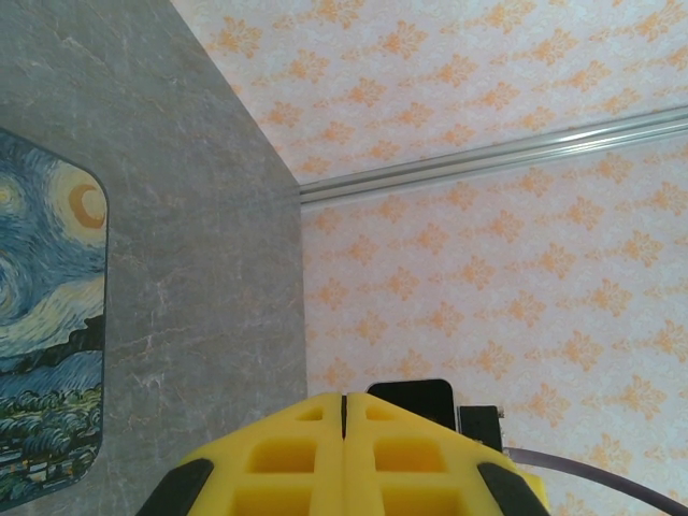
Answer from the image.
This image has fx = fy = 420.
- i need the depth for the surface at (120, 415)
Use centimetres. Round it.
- Roughly 28 centimetres
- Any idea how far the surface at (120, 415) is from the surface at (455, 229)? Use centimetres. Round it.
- Roughly 59 centimetres
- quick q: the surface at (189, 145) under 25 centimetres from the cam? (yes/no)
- No
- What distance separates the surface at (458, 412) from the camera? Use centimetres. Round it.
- Roughly 19 centimetres
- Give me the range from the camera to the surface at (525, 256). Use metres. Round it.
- Roughly 0.68 metres
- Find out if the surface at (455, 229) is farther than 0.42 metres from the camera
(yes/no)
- Yes
